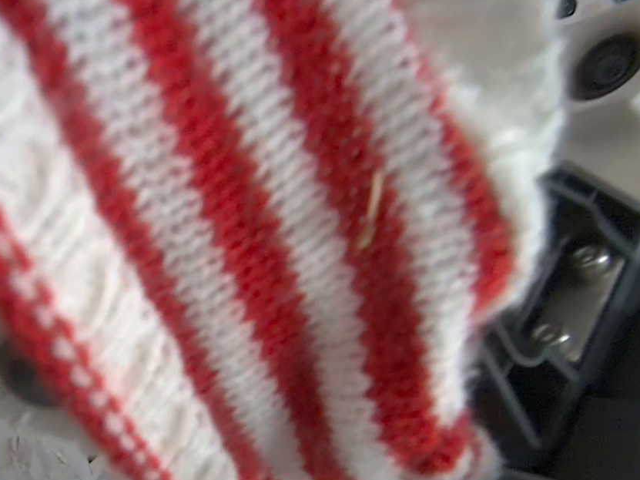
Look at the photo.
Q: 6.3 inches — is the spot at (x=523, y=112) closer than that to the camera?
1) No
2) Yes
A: 2
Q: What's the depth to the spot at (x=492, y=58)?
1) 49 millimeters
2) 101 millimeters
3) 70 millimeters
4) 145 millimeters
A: 3
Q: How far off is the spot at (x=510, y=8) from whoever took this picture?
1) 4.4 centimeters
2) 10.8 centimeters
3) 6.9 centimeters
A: 3
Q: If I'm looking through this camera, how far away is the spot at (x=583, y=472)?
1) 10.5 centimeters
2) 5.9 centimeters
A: 1
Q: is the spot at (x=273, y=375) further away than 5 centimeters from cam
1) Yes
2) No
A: 1
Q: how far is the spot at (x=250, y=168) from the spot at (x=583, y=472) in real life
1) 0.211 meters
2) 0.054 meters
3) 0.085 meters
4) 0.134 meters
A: 3
